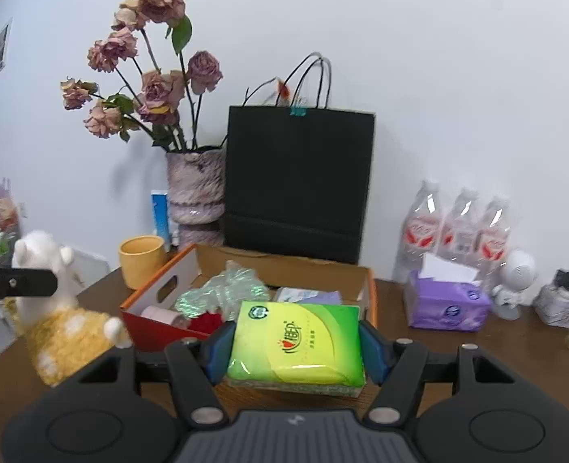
Does the brown wooden table located at <536, 355> appear closer to the camera than the surface at <317, 63> in this picture?
Yes.
What's the additional depth of the surface at <112, 246> compared with the surface at <269, 9>? Reply in plain English.
Just about 16.1 inches.
How far away from the viewer does the surface at <208, 154> sit? Reply in plain English.
The depth is 22.4 inches.
Compared with the surface at <185, 369>, is the surface at <285, 294> farther from the camera?
Yes.
Depth of the surface at <458, 207> from the viewer? Reply in plain English.
The camera is 20.0 inches from the surface at <458, 207>.
